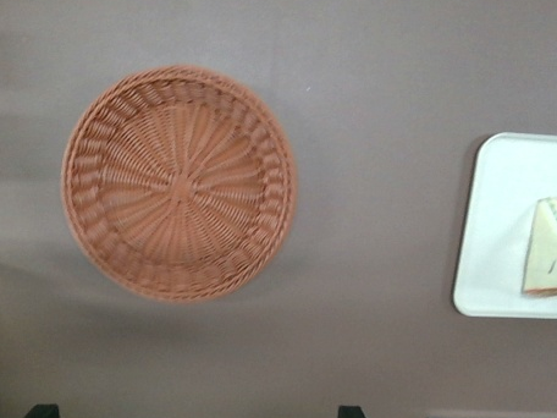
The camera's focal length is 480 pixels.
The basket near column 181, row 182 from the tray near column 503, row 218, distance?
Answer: About 46.4cm
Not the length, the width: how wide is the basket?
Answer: About 29.1cm
